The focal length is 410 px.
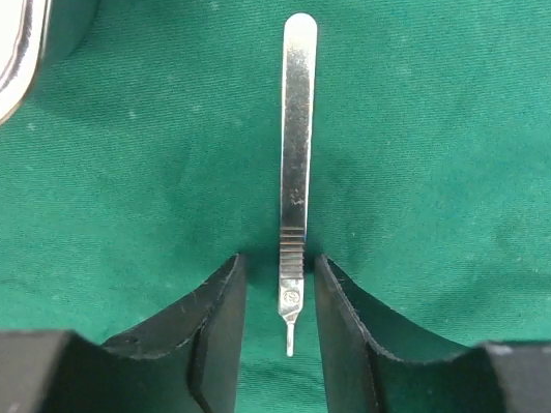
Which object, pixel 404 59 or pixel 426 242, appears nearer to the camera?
pixel 404 59

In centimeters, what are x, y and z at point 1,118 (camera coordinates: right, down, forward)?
(-5.3, -1.7, 7.9)

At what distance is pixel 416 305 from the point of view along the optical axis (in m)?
0.15

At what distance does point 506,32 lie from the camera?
11.0cm

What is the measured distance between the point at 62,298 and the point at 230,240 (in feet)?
0.23

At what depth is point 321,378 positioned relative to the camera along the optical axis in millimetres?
174

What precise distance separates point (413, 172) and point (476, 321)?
7.3cm

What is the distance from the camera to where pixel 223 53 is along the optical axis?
0.11m

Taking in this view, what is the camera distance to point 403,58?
0.11 meters

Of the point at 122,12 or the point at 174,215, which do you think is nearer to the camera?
the point at 122,12

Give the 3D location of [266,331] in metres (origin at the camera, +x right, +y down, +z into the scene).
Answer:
(-0.003, 0.050, 0.160)

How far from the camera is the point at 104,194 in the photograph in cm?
13.3

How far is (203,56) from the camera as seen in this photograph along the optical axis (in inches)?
4.44

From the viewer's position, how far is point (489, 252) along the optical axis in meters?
0.14

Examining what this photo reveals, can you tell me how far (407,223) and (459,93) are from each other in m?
0.04

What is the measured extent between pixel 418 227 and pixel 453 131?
34 millimetres

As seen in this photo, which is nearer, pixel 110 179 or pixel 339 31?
pixel 339 31

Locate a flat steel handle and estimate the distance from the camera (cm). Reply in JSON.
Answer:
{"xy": [295, 157], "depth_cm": 12.7}
